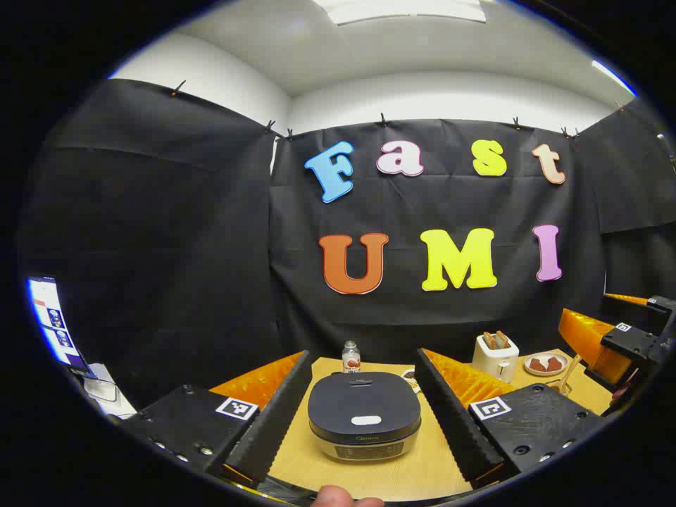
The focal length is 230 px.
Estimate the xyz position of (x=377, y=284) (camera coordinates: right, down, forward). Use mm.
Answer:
(173, 157, 967)

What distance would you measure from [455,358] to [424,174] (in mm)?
973

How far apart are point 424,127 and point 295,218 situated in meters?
0.858

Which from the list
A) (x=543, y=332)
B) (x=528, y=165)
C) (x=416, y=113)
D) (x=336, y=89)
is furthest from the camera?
(x=336, y=89)

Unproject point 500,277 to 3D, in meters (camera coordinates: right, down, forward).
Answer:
(0.709, 0.122, 0.798)

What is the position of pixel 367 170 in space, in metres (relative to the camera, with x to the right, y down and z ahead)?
(0.132, -0.458, 1.021)

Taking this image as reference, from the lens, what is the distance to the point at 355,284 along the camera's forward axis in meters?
0.996

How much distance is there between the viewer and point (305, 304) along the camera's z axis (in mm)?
1039

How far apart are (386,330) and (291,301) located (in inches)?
19.09

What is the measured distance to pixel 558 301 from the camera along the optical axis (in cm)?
61.0

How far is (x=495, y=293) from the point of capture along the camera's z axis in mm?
795

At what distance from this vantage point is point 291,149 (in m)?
1.135

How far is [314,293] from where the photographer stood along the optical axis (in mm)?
1044

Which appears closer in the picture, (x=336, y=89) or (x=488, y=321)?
(x=488, y=321)

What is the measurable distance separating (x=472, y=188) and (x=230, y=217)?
3.600 ft

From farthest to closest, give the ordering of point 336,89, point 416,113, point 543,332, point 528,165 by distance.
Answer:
1. point 336,89
2. point 416,113
3. point 528,165
4. point 543,332

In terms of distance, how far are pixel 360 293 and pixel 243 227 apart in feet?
2.071

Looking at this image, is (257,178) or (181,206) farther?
(257,178)

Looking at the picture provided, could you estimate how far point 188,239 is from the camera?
728 millimetres

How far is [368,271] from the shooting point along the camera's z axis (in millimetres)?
986

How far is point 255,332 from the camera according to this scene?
957 mm

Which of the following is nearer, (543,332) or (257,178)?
(543,332)

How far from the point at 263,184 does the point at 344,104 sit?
0.970 meters
